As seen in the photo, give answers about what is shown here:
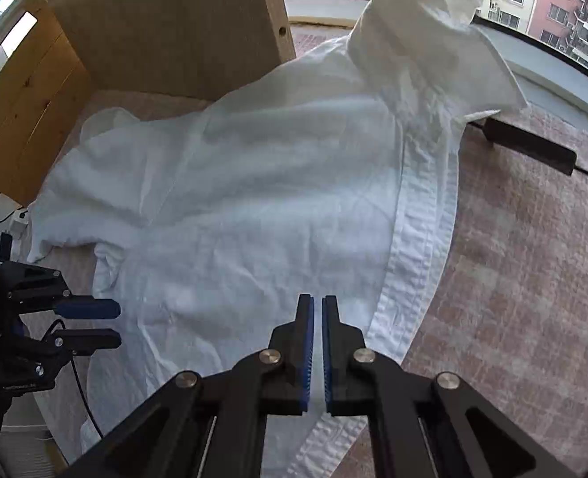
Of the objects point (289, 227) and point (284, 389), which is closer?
point (284, 389)

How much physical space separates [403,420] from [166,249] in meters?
0.233

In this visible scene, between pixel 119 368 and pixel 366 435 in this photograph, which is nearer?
pixel 366 435

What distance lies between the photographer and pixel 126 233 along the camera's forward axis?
0.826ft

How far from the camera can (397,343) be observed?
0.536 feet

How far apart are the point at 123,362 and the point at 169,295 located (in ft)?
0.315

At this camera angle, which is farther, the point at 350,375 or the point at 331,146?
the point at 331,146

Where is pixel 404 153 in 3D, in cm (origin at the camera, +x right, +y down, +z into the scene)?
(8.5, -6.7, 19.4)

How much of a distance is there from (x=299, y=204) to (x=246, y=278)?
0.223ft

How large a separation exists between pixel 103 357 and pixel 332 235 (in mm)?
270

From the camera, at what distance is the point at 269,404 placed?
6.3 centimetres

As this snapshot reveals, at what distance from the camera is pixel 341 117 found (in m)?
0.205

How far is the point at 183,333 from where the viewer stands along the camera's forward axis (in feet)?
0.667

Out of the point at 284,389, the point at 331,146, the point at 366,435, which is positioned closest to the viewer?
the point at 284,389

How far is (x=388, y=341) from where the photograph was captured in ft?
0.540

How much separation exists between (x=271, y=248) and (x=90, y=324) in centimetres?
22.8

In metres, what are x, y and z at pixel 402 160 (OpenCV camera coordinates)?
(0.083, -0.061, 0.193)

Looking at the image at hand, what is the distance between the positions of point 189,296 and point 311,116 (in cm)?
17.9

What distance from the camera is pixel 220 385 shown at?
0.067 meters

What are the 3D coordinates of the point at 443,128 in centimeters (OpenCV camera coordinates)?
(12.0, -9.1, 18.6)

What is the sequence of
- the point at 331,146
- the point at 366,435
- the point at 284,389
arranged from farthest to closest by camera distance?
the point at 331,146, the point at 366,435, the point at 284,389

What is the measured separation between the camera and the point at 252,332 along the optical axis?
0.187 metres

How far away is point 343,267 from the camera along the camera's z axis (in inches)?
7.24
